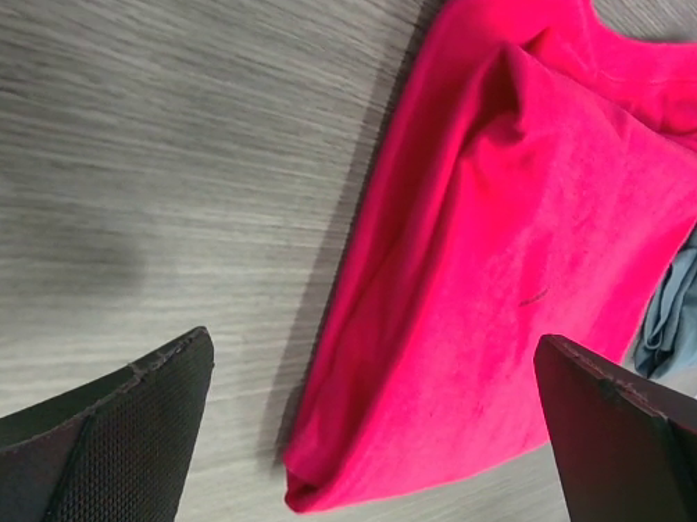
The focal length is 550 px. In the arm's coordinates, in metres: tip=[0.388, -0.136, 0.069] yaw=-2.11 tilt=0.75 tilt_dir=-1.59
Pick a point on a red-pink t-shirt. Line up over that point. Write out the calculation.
Red-pink t-shirt: at (544, 179)
Where the gripper would land: (275, 265)
Error right in the picture ≈ 0.075 m
Error up in the picture ≈ 0.028 m
Picture right, in the arm's axes = (cos(yaw), sin(yaw)) = (cos(-2.11), sin(-2.11)) = (-0.513, -0.858)
Picture up, in the arm's axes = (-sin(yaw), cos(yaw)) = (0.858, -0.513)
Move = error right * picture right + error up * picture up = 0.075 * (-0.513, -0.858) + 0.028 * (0.858, -0.513) = (-0.014, -0.079) m
Goal = tip + move = (0.388, -0.136) + (-0.014, -0.079) = (0.374, -0.215) m
Length of the move = sqrt((-0.014)^2 + (-0.079)^2) = 0.080 m
Lined up before moving (within 0.02 m)? 0.080 >= 0.02, so no
